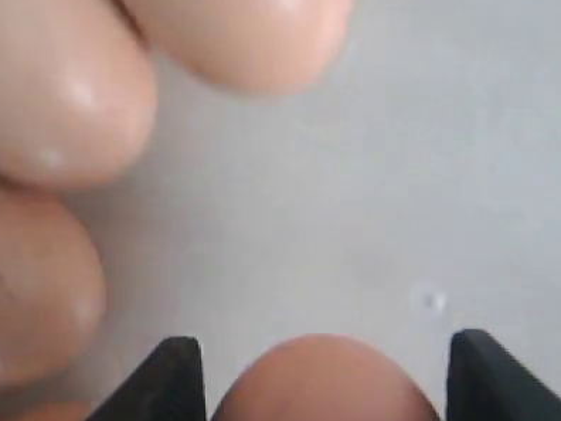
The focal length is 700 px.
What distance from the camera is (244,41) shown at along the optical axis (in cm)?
12.3

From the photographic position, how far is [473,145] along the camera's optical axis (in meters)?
0.157

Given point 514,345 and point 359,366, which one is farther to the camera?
point 514,345

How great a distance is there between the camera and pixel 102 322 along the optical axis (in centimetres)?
17.8

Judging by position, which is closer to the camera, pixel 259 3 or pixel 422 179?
pixel 259 3

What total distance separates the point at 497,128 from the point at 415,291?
1.68 inches

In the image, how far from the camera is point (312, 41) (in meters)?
0.126

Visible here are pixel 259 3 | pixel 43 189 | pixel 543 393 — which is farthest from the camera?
pixel 43 189

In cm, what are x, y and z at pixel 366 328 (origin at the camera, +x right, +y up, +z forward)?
(2.1, -2.9, 16.9)

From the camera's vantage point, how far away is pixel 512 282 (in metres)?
0.162

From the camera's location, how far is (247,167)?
16.6cm

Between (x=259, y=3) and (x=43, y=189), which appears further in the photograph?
(x=43, y=189)

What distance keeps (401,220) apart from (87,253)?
0.233 feet

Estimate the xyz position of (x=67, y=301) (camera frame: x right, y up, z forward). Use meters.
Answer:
(-0.043, -0.018, 0.145)

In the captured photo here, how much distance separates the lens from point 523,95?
0.153 m

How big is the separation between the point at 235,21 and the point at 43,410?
107mm

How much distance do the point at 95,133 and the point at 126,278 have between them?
0.054 m

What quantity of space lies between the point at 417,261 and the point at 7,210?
0.090 metres

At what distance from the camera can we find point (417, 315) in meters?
0.167

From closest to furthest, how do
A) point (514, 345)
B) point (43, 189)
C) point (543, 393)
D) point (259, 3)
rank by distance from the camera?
point (543, 393) < point (259, 3) < point (43, 189) < point (514, 345)

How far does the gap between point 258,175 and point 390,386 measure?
7.4cm

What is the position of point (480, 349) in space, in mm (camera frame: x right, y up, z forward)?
(30, -21, 105)

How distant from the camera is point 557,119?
153mm
